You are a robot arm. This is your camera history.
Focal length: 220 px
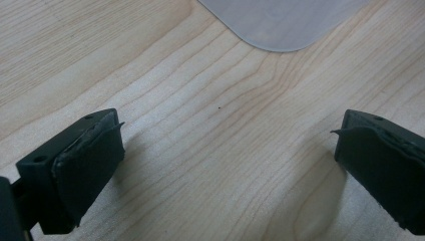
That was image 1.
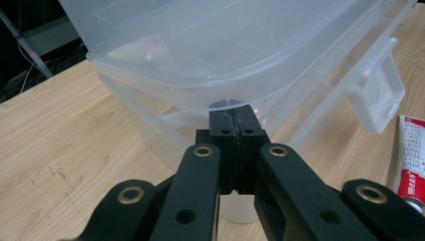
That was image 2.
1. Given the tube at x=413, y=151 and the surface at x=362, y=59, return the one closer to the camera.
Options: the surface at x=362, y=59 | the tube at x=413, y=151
the surface at x=362, y=59
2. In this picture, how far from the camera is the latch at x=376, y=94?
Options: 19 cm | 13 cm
19 cm
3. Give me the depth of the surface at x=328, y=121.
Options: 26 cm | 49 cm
26 cm
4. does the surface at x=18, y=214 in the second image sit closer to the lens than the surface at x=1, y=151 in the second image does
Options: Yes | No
Yes
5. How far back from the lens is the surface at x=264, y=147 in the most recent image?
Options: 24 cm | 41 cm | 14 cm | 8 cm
8 cm
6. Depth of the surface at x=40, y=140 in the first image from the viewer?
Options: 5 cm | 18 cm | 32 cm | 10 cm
10 cm
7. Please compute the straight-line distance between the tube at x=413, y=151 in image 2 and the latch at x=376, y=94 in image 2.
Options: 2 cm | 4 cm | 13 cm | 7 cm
7 cm
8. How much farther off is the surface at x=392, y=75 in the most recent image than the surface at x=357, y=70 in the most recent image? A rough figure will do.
3 cm
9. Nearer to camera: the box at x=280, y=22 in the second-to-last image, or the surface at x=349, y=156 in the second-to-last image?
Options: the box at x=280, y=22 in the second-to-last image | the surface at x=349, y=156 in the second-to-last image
the surface at x=349, y=156 in the second-to-last image
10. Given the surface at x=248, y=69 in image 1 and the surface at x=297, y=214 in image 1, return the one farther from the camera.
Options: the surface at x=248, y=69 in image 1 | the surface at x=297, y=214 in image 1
the surface at x=248, y=69 in image 1
